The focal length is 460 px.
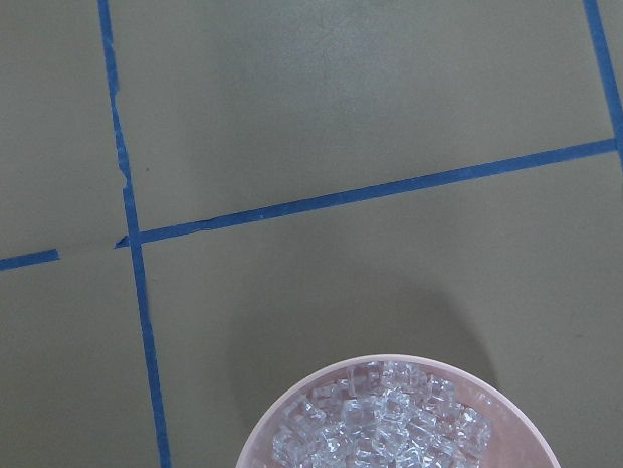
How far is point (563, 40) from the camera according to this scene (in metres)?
0.367

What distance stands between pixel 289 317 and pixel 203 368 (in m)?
0.085

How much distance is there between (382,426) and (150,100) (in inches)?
12.86

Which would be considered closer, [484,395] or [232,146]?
[484,395]

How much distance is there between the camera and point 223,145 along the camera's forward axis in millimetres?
398

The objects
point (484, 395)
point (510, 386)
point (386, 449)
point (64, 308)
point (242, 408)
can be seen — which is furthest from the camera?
point (64, 308)

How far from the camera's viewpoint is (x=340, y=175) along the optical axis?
38.4 cm

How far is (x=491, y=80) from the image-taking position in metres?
0.373

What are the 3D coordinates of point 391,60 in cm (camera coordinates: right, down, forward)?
(6.6, -14.3, 38.4)

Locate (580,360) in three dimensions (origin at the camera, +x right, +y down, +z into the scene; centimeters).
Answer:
(20.5, 9.7, 35.3)

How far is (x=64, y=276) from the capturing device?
0.411 meters

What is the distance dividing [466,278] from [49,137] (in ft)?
1.257

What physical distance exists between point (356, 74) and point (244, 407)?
0.290 m

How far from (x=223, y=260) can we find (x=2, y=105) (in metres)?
0.256

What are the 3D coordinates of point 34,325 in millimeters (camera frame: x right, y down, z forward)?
(-245, 81, 412)

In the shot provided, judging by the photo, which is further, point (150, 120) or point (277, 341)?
point (150, 120)

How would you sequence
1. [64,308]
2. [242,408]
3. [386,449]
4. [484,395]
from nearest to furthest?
[484,395] → [386,449] → [242,408] → [64,308]

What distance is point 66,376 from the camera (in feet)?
1.332

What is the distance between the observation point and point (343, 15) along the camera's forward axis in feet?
1.284

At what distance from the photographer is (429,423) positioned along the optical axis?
319 mm

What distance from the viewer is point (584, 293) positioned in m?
0.355

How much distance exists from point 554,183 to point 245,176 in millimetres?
248
